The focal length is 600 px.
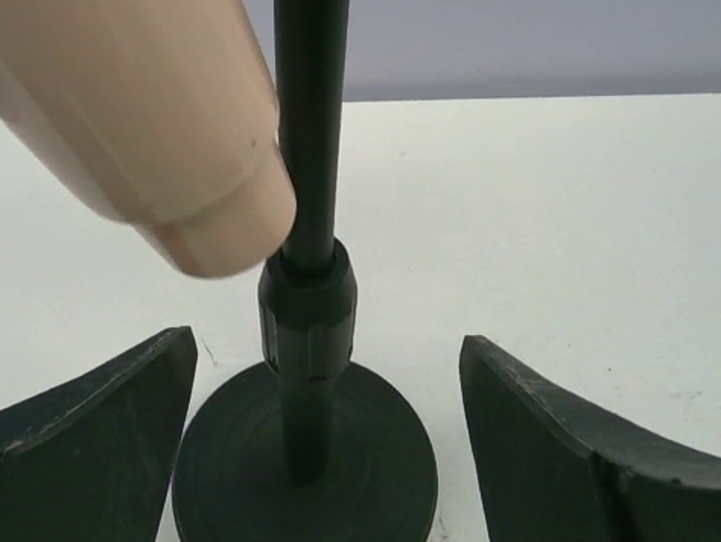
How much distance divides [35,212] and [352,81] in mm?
217

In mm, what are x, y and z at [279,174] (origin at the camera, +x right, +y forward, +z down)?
(-12, 89, -14)

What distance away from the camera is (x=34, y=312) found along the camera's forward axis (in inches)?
11.63

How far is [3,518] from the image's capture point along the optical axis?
0.224 feet

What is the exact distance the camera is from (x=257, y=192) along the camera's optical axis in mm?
84

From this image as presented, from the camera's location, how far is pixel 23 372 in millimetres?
275

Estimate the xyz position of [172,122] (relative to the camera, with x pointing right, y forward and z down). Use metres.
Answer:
(-0.021, 0.066, -0.016)

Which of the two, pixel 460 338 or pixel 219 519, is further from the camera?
pixel 460 338

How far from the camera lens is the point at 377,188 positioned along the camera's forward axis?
365mm

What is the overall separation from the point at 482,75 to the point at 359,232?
6.49 inches

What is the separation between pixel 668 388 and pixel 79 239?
1.036ft

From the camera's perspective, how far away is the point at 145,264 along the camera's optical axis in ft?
1.04

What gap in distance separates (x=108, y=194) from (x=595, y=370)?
27.6 cm

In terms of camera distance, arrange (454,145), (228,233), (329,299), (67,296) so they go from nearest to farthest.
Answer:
(228,233)
(329,299)
(67,296)
(454,145)

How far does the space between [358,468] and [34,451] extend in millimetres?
184

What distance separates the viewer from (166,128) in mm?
66

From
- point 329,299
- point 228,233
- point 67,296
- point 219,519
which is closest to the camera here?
point 228,233

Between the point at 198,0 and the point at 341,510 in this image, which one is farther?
the point at 341,510

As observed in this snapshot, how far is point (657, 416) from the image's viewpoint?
0.931 feet

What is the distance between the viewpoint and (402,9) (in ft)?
1.22

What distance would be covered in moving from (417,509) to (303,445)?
0.205ft

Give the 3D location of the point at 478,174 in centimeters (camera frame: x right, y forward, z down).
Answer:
(7.4, 37.8, -6.0)

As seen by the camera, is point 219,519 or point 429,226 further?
point 429,226
